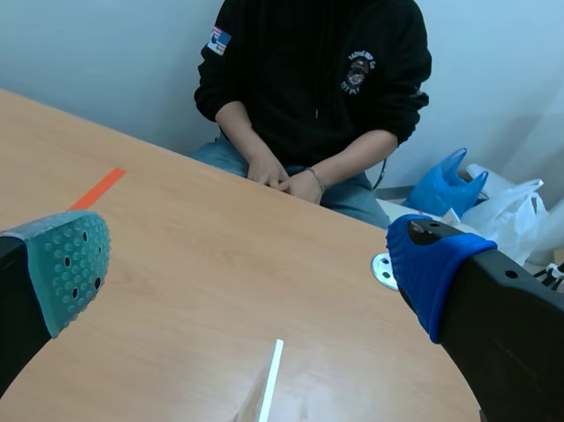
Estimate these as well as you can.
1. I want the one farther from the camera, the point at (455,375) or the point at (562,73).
the point at (562,73)
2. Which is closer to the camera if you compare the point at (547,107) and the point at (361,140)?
the point at (361,140)
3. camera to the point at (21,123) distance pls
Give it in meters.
0.654 metres
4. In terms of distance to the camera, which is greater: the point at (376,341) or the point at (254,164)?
the point at (254,164)
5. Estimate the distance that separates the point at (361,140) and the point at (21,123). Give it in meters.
0.675 metres
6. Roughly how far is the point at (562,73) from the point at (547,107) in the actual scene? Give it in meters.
0.179 metres
